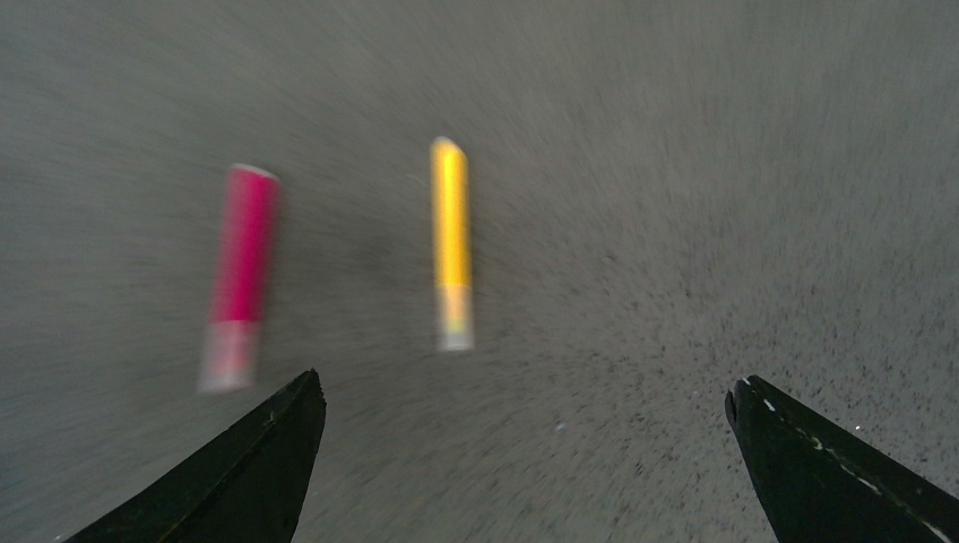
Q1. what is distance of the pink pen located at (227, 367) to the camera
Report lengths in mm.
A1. The pink pen located at (227, 367) sits about 249 mm away.

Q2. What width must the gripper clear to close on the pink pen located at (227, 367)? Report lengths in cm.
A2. I'd say 2.7 cm.

